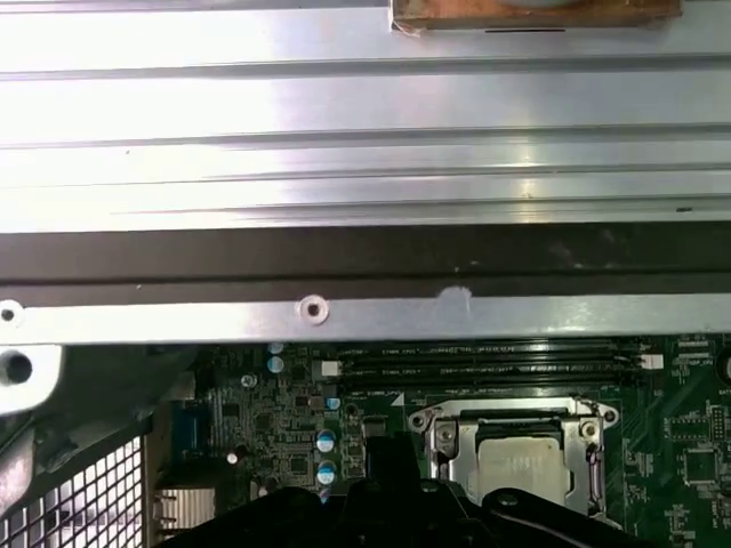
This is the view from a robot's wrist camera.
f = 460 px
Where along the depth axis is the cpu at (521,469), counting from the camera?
211mm.
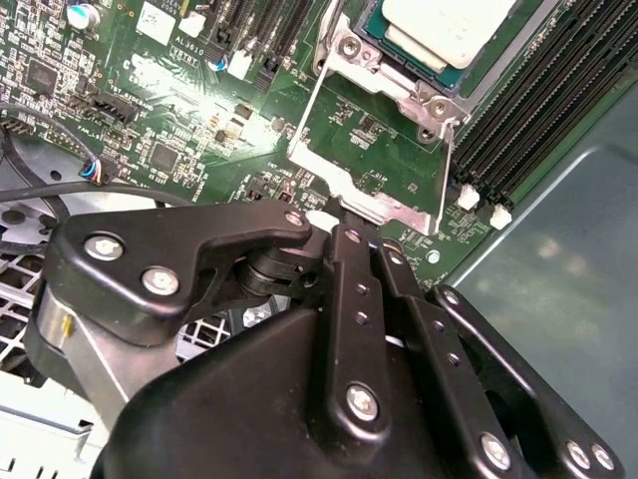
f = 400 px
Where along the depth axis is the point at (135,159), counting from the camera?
190mm.
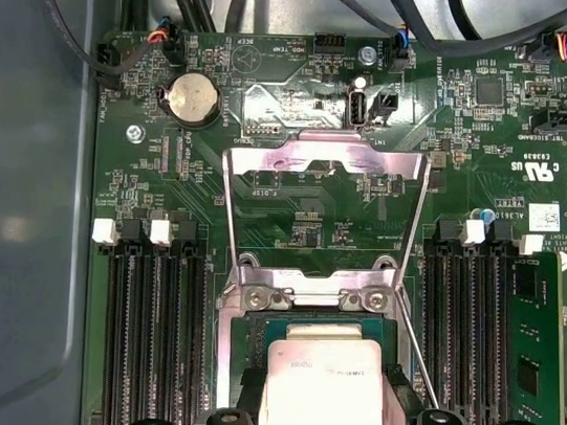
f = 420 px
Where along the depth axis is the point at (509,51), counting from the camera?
172mm.
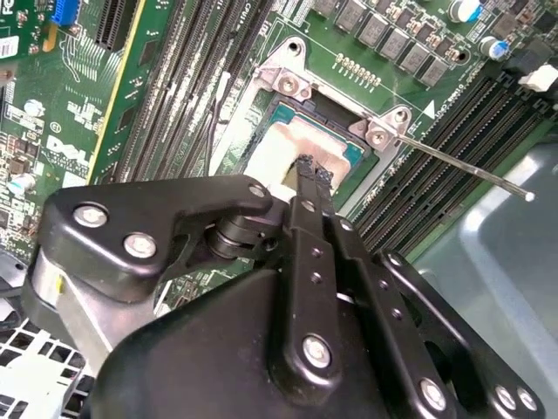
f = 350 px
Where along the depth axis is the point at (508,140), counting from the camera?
155mm.
